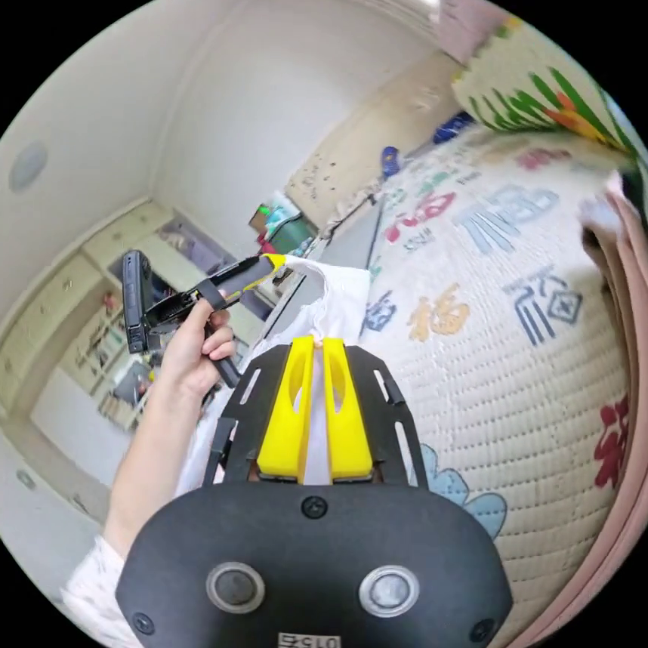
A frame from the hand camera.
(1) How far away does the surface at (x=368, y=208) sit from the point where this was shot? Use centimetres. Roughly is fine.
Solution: That's 136 cm.
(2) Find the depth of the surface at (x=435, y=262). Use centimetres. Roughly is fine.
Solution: About 32 cm.
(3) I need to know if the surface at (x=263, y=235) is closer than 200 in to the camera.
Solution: yes
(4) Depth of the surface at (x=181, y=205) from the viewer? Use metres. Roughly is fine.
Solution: Looks like 2.82 m.
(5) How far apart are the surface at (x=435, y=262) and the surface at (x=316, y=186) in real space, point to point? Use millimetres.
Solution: I get 2434 mm.
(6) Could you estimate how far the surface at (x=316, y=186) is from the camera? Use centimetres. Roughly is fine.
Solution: It's about 223 cm away.
